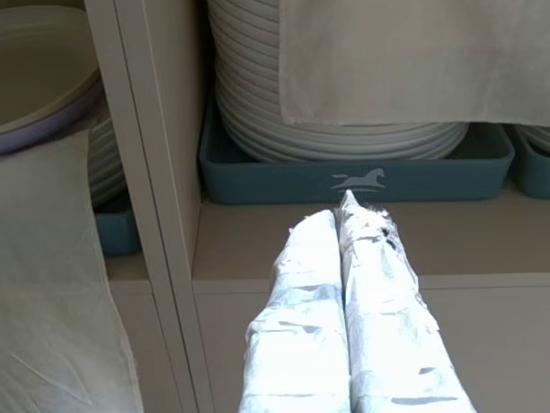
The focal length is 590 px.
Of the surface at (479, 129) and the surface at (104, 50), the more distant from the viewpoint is the surface at (479, 129).
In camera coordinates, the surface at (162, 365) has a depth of 494 mm.
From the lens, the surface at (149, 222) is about 397 mm away.
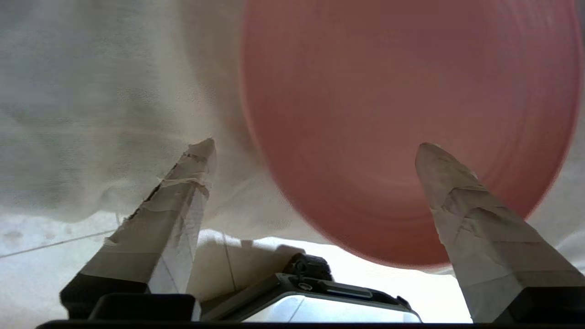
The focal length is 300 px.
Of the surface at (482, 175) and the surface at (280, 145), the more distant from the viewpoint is the surface at (482, 175).
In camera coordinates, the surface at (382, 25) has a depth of 155 mm.
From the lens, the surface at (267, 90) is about 139 mm away.
